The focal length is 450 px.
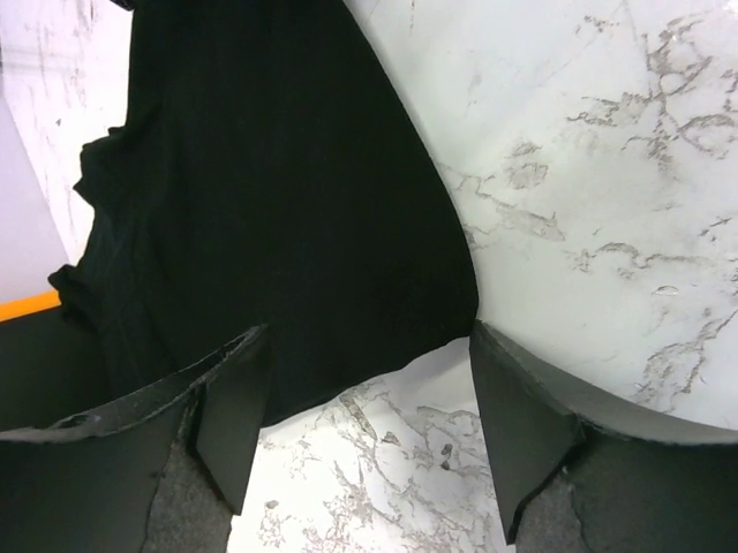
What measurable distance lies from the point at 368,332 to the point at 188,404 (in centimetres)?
10.1

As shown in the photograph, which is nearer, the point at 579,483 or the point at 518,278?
the point at 579,483

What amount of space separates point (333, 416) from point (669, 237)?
16.7 cm

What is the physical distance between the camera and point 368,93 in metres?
0.157

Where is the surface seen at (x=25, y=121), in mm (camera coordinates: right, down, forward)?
(-447, -201, 571)

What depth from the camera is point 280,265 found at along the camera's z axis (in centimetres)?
20.8

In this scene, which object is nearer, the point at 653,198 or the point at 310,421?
the point at 653,198

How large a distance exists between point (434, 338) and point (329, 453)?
11.1cm

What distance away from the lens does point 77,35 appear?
1.203 ft

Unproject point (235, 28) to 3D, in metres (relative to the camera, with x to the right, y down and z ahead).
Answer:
(-0.060, -0.108, 0.192)

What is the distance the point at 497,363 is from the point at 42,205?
673 mm

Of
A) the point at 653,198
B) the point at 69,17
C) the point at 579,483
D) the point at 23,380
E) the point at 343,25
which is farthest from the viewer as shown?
the point at 23,380

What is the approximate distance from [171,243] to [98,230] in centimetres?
19.2

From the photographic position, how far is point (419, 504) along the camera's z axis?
0.631ft

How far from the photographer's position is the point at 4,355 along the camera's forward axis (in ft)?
1.380

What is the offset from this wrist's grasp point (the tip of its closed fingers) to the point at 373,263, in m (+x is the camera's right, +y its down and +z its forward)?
(0.001, -0.024, 0.022)

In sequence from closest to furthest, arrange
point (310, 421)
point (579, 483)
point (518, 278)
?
1. point (579, 483)
2. point (518, 278)
3. point (310, 421)

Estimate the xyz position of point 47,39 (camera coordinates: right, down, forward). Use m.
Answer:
(-0.313, -0.228, 0.427)

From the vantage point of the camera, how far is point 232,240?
22.8 centimetres

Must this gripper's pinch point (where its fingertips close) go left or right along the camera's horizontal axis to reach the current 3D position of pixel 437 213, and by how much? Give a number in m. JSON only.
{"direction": "right", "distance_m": 0.022}

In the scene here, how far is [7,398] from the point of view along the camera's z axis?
0.407 m

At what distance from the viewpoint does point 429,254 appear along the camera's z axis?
156 mm

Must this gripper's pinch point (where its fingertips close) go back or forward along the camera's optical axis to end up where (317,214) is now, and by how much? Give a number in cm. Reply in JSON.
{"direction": "forward", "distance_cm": 3.6}

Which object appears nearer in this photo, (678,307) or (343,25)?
(678,307)

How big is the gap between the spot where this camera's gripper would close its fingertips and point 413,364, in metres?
0.036

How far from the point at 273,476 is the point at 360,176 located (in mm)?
211

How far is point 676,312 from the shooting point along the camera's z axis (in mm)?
110
